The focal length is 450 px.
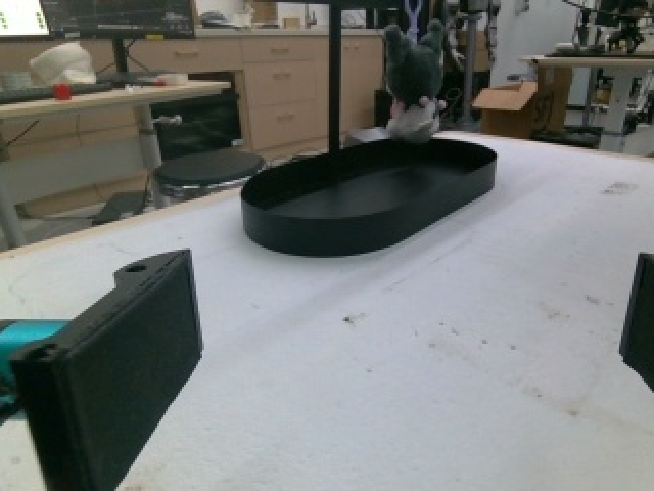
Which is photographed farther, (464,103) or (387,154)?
(464,103)

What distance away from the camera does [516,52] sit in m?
3.67

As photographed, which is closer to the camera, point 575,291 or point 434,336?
point 434,336

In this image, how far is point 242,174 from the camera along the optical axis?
125.3 centimetres

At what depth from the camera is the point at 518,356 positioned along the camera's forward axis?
212 millimetres

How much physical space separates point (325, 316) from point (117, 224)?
0.24m

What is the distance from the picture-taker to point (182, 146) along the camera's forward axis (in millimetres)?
2625

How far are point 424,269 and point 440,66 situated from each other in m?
0.28

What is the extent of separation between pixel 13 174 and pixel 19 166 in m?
0.03

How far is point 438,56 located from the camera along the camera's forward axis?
46.6 cm

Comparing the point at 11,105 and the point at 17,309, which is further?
the point at 11,105

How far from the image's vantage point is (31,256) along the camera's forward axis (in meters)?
0.35

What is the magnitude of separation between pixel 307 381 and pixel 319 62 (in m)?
3.17

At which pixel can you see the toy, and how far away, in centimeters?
(413, 78), 45.9 centimeters

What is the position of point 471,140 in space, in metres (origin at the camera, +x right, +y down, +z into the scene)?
(0.220, -0.160, 0.657)

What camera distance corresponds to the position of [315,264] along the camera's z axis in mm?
314

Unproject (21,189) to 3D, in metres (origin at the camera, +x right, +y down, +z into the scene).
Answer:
(-1.081, -0.200, 1.671)

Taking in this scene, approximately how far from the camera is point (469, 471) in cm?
15.8
